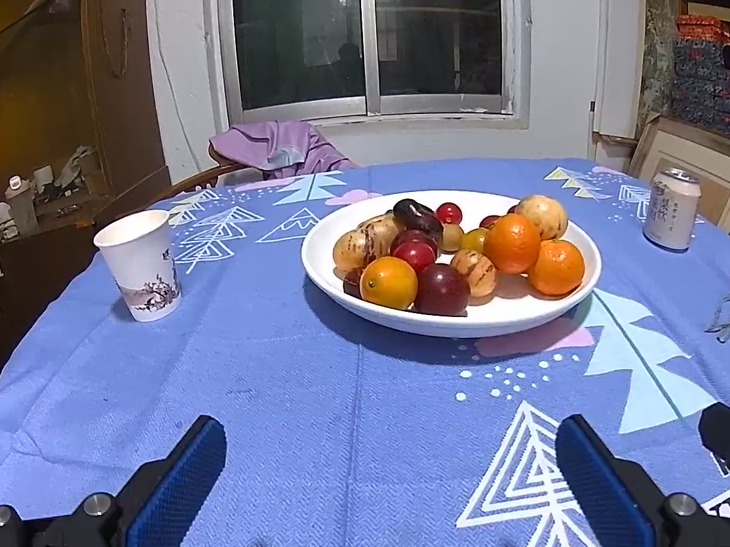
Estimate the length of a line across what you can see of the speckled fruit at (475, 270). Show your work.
True size ≈ 3.9 cm
Endpoints: (462, 249), (490, 293)
Apparent size = sqrt((490 - 462)^2 + (293 - 249)^2) = 52 px
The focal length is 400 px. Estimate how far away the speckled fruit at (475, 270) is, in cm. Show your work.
Distance from the camera = focal length * true size / apparent size = 400 * 3.9 / 52 = 30.0 cm
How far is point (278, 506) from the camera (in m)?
0.177
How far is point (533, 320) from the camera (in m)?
0.242
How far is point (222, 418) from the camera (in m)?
0.225
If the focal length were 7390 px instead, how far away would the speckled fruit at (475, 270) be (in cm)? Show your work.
Distance from the camera = focal length * true size / apparent size = 7390 * 3.9 / 52 = 554.2 cm
